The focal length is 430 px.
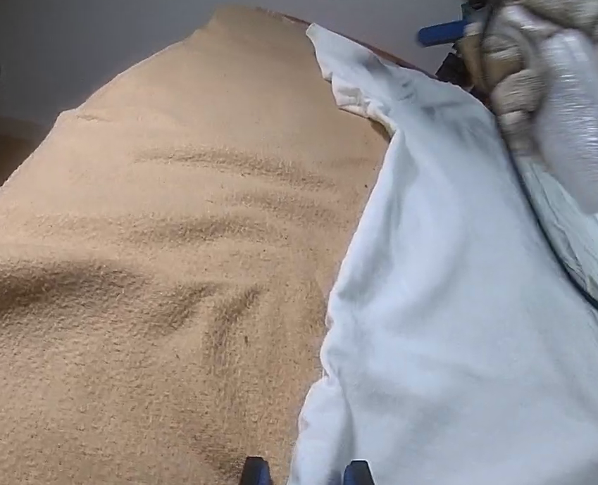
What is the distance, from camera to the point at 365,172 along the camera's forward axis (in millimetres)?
262

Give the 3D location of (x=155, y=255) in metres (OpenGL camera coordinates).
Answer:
(-0.053, -0.003, -0.154)

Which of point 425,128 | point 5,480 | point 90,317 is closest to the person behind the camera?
point 5,480

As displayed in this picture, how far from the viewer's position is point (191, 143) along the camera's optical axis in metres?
0.218

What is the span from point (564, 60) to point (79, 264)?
0.712 feet

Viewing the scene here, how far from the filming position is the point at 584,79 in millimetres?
157

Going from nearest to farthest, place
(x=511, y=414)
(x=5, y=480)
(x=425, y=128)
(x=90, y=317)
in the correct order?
(x=5, y=480) → (x=90, y=317) → (x=511, y=414) → (x=425, y=128)

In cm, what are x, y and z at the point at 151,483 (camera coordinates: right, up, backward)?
(-4.1, -6.4, -9.9)

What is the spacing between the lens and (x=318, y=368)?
0.494 feet

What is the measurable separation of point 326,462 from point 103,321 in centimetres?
8.4

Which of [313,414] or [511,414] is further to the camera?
[511,414]

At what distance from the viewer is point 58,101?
1.986 feet

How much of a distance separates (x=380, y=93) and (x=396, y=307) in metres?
0.225

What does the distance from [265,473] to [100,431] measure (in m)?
0.049

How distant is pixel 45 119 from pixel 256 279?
0.654m

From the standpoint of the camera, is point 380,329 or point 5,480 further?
point 380,329

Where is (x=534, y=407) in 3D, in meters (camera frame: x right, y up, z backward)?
(0.116, -0.073, -0.176)

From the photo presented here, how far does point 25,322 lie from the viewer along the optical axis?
117 mm

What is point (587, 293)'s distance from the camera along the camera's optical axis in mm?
278

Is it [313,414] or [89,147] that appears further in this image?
[89,147]

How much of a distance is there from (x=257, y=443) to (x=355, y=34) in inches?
21.20

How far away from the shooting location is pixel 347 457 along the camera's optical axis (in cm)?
12.3

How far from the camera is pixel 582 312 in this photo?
0.256 metres
